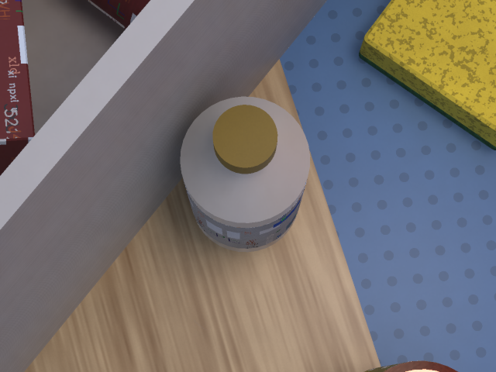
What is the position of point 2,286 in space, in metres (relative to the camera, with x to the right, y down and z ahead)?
(-0.105, 0.043, 0.418)

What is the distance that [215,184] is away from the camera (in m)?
0.474

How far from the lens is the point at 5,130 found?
43.9 centimetres

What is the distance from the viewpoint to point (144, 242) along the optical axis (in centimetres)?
58.8

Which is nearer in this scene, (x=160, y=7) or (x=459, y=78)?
(x=160, y=7)

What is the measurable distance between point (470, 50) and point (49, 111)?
257 mm

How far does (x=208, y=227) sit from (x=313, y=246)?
7.7 centimetres

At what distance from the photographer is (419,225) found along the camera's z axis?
0.591 m

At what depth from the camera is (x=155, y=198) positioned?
1.865 feet

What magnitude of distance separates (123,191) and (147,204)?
0.233ft

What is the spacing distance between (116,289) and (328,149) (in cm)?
15.4

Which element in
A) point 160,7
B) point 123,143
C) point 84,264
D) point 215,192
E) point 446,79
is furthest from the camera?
point 446,79

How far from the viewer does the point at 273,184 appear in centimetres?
47.3

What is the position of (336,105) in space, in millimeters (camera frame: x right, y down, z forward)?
(55, -50, 606)

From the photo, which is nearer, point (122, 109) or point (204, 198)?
point (122, 109)

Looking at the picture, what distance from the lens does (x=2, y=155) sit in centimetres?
45.0

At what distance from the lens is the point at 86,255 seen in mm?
513
